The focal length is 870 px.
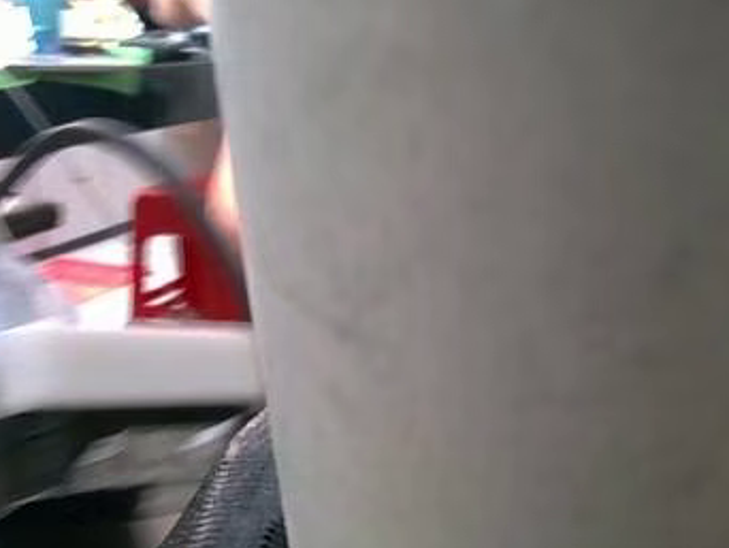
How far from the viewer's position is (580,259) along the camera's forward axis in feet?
0.155

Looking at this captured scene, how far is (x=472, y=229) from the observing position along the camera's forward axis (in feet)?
0.158

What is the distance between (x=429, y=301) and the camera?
0.168ft

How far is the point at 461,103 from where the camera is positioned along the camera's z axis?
46 millimetres

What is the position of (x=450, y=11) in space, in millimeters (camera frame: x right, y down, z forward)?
(4, -13, 44)

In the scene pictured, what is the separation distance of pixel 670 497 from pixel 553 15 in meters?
0.030

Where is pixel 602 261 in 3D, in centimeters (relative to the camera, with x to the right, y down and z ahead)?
(1.3, -0.1, 4.7)

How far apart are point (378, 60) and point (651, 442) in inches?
1.09

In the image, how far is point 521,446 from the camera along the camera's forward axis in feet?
0.172

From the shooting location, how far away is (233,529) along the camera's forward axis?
0.214 ft

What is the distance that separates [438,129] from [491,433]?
0.019 metres

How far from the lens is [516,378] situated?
51 mm

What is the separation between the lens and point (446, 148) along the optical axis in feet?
0.154

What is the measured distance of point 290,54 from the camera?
0.050 m

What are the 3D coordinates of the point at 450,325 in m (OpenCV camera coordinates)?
(0.005, 0.003, 0.051)
